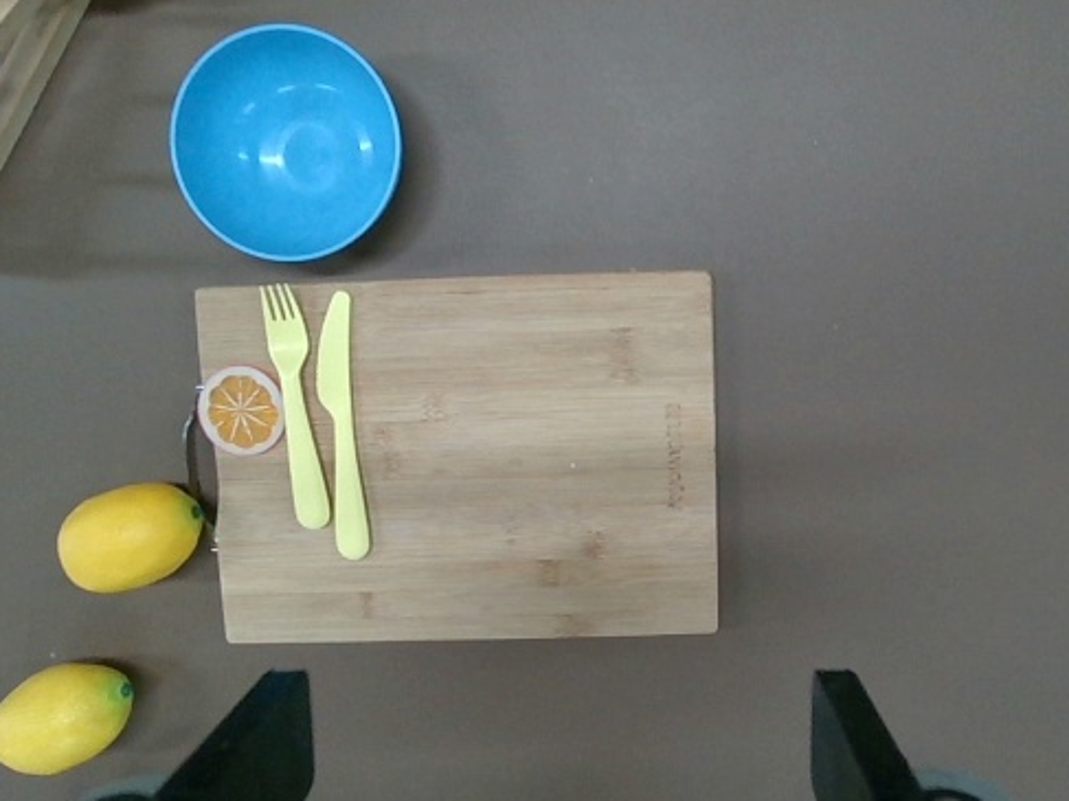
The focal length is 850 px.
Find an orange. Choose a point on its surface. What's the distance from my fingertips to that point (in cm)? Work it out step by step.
Where the fingertips would meet: pixel (563, 688), depth ≈ 16.4 cm
Orange: pixel (242, 402), depth ≈ 54.3 cm
Ahead = object depth − fingertip depth = 54.3 − 16.4 = 37.9 cm
Right of the fingertips ≈ -23.0 cm
Down from the fingertips ≈ -4.0 cm
Total distance = √(ahead² + right² + down²) = √(37.9² + (-23.0)² + (-4.0)²) = 44.5 cm
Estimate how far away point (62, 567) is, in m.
0.575
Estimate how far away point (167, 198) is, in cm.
54.8
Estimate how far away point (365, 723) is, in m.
0.584
